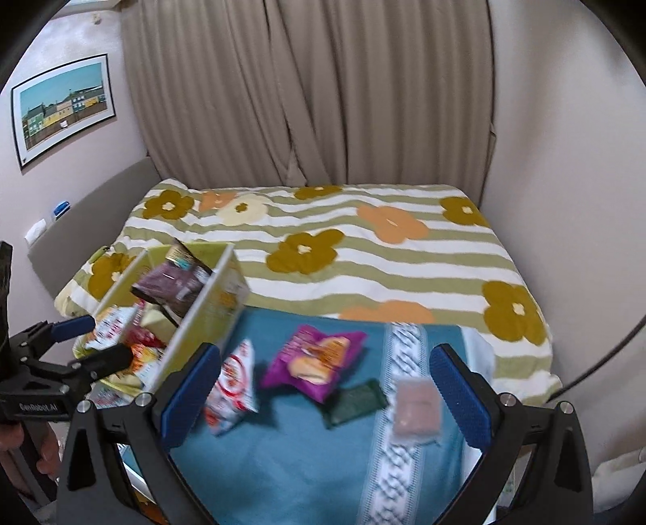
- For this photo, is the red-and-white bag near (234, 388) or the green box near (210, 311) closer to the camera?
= red-and-white bag
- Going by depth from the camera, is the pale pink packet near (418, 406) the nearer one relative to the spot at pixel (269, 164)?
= Yes.
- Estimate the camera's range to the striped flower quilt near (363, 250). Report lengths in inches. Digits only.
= 32.1
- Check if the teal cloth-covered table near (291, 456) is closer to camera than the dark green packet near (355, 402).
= Yes.
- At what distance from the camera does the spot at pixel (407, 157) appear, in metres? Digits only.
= 1.263
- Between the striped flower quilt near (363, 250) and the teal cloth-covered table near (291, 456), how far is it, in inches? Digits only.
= 26.1
